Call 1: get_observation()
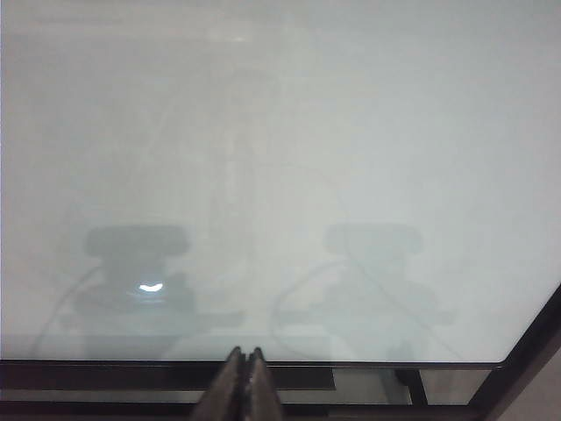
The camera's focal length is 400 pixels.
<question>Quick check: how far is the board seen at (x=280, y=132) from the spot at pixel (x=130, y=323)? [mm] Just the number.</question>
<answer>290</answer>
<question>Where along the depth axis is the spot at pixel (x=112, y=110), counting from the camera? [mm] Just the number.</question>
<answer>284</answer>
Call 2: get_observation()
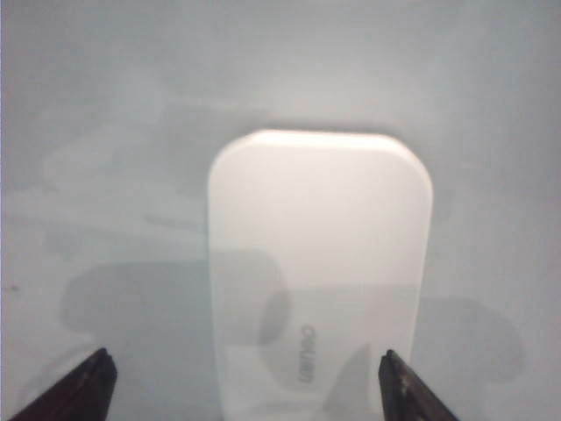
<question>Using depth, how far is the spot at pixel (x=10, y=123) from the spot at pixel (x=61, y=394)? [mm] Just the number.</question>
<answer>115</answer>
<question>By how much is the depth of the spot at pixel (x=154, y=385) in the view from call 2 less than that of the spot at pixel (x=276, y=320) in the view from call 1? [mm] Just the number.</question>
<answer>264</answer>
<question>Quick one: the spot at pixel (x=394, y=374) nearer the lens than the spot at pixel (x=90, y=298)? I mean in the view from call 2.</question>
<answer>Yes.</answer>
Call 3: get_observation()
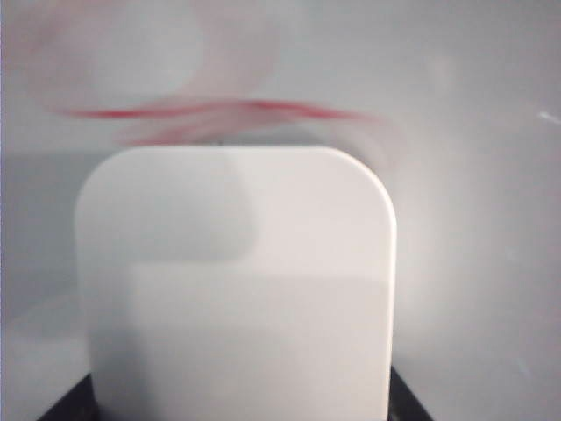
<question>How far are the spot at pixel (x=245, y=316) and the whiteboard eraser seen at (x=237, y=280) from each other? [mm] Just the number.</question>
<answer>8</answer>
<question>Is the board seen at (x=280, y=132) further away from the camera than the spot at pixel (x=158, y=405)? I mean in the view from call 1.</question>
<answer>No.</answer>
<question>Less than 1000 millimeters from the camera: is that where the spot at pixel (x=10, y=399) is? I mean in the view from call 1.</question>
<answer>Yes.</answer>
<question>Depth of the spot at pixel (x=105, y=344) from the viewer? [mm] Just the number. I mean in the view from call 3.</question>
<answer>81</answer>
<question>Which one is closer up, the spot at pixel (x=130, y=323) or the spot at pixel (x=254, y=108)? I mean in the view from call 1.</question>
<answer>spot at pixel (x=254, y=108)</answer>
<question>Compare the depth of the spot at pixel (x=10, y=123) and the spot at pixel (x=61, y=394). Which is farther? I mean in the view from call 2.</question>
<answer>spot at pixel (x=10, y=123)</answer>
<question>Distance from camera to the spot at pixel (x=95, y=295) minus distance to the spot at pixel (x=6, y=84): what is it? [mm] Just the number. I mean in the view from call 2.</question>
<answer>31</answer>
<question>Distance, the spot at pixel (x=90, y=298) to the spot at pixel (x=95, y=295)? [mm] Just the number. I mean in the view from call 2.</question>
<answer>3</answer>
